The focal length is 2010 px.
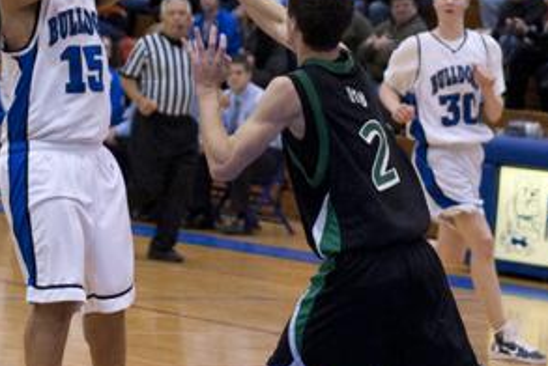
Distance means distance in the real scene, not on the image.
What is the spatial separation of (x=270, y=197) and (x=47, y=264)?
11494 millimetres

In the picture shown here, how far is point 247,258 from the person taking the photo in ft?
51.7

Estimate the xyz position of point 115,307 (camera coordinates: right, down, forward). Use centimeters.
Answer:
(-55, 43, 698)

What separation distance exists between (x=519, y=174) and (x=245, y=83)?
319 cm

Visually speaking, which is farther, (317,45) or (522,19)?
(522,19)

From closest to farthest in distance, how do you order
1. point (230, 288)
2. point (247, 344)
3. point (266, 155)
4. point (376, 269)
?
point (376, 269) → point (247, 344) → point (230, 288) → point (266, 155)

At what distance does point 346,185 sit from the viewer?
6210mm

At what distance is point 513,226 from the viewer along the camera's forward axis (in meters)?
15.3

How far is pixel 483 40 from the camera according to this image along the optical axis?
11.3 m

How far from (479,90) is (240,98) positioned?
6.39 meters

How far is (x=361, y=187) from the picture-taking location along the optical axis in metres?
6.21

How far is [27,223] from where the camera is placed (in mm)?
6841

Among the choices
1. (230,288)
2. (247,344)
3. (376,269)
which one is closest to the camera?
(376,269)

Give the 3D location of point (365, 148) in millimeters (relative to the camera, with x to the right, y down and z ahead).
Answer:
(284, -107, 6250)

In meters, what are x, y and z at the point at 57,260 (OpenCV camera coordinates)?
(-0.73, 0.26, 6.80)

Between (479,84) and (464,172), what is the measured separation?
50 centimetres

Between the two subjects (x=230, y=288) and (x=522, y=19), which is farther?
(x=522, y=19)

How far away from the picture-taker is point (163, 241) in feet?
49.6

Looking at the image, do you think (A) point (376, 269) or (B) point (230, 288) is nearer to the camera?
(A) point (376, 269)

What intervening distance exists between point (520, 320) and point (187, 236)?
5.11 metres

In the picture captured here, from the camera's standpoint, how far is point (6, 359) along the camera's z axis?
32.1ft

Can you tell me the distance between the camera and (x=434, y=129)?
11.3 m

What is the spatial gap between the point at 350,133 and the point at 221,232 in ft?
37.7
